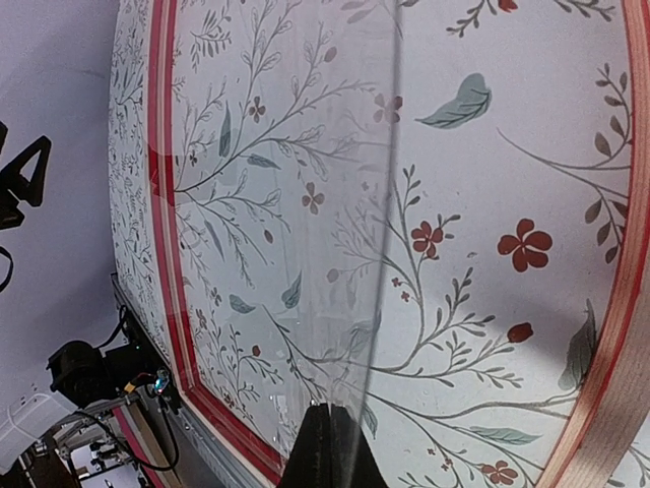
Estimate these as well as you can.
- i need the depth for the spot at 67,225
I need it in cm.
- 48.8 centimeters.
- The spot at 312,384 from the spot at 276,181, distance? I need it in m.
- 0.112 meters.
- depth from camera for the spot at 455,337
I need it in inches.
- 4.6 inches.
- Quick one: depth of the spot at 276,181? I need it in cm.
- 17.2 centimeters.
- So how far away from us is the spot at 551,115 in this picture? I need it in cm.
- 8.1 centimeters.
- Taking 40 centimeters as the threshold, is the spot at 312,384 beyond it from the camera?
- No.
